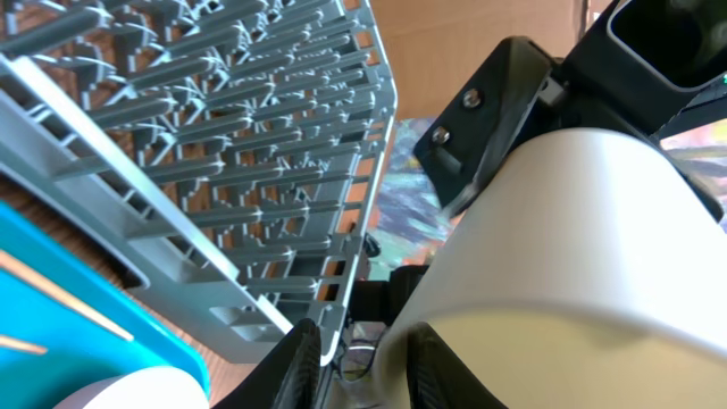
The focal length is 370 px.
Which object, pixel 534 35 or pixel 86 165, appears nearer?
pixel 86 165

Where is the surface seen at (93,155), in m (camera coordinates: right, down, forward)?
(-0.136, -0.026, 0.184)

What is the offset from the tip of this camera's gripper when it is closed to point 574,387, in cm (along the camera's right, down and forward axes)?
(6.1, 1.8, 0.9)

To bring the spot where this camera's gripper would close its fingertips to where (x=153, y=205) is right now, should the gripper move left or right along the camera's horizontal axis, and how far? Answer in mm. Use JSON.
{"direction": "left", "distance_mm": 112}

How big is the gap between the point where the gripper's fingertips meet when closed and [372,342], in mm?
480

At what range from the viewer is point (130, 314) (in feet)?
0.88

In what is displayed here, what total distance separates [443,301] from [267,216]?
0.35 m

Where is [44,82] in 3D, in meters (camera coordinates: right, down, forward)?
(-0.135, -0.052, 0.154)

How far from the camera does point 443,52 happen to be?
0.85 meters

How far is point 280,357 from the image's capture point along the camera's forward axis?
71mm

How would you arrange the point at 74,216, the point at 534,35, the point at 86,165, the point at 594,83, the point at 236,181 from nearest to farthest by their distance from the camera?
1. the point at 594,83
2. the point at 86,165
3. the point at 74,216
4. the point at 236,181
5. the point at 534,35

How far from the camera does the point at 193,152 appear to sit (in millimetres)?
344

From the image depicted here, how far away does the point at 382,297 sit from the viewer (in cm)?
52.0

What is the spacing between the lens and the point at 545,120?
15.5 centimetres

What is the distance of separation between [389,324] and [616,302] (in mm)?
467

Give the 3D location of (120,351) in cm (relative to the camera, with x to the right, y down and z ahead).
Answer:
(-18.0, 10.8, 27.0)

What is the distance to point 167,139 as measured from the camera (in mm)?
306

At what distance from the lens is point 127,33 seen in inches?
10.84

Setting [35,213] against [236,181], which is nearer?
[35,213]

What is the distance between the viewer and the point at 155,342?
28.9 centimetres

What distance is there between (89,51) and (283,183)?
0.23 meters

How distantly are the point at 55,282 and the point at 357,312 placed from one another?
36.2cm

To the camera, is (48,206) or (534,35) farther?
(534,35)

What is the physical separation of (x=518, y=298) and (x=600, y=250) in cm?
2.0

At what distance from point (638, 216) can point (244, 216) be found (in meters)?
0.26

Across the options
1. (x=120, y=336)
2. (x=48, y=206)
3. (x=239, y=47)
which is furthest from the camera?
(x=239, y=47)

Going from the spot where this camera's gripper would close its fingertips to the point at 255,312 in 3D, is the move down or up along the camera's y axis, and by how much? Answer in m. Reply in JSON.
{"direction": "down", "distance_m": 0.053}
